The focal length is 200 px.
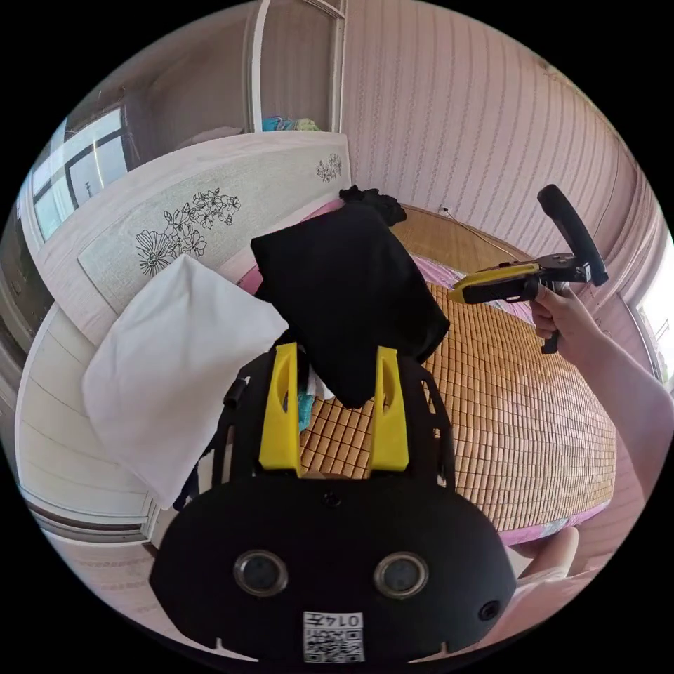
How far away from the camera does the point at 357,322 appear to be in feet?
1.36

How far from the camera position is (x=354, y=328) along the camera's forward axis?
41.4 centimetres

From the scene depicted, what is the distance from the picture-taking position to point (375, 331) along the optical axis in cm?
40.7
